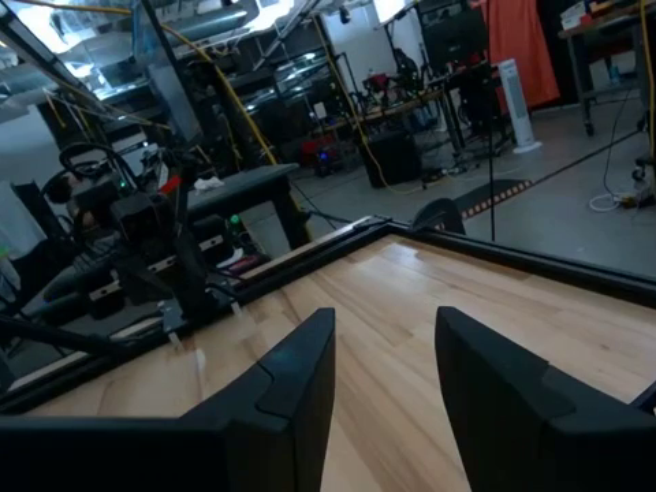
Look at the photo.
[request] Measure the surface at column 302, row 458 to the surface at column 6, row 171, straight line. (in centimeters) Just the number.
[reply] 564.3
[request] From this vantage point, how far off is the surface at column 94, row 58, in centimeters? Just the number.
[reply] 457.4
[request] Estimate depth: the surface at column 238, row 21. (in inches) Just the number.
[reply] 189.4
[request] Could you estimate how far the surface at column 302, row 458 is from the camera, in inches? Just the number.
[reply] 2.7
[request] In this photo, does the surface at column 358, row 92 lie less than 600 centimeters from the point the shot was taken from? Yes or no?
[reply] Yes.
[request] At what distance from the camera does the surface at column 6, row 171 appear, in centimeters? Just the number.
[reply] 458.9
